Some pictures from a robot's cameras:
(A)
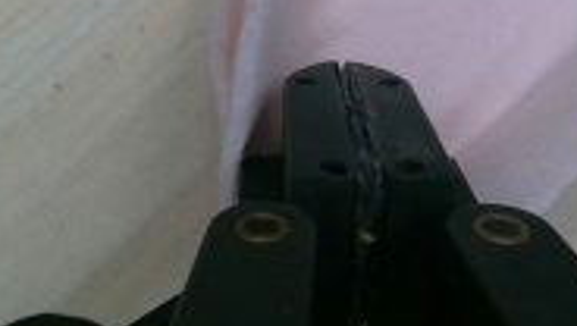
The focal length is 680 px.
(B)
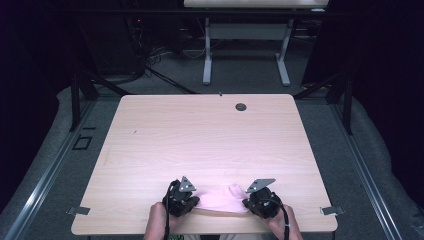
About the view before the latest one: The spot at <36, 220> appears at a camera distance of 11.0 cm.
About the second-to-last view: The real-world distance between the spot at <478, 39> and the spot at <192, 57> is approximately 4.7 cm.
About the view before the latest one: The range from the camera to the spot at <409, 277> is 7.9 cm.
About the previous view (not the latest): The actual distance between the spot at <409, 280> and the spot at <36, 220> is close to 6.2 cm.
